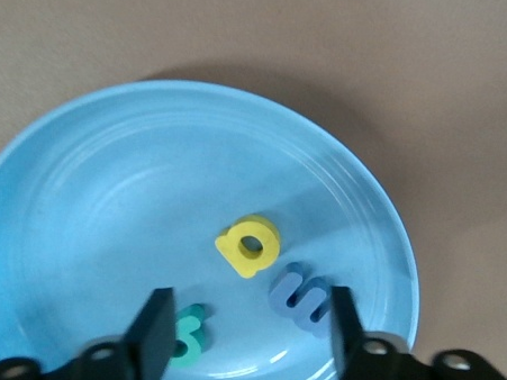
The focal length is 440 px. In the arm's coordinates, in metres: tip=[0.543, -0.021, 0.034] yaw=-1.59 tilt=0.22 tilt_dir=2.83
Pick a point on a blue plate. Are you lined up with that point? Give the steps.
Blue plate: at (105, 205)
Going straight down, the gripper lands at: (261, 262)
Gap right in the picture: about -0.070 m
Gap up in the picture: about 0.025 m
Picture right, in the arm's axes = (cos(yaw), sin(yaw)) = (cos(-1.59), sin(-1.59)) = (-0.019, -1.000)
Picture up, in the arm's axes = (-sin(yaw), cos(yaw)) = (1.000, -0.019)
Move = gap right * picture right + gap up * picture up = -0.070 * (-0.019, -1.000) + 0.025 * (1.000, -0.019) = (0.026, 0.070) m
Target = tip + move = (0.543, -0.021) + (0.026, 0.070) = (0.569, 0.049) m
Length of the move = sqrt(0.026^2 + 0.070^2) = 0.075 m
Lined up (within 0.02 m)? 0.075 >= 0.02, so no
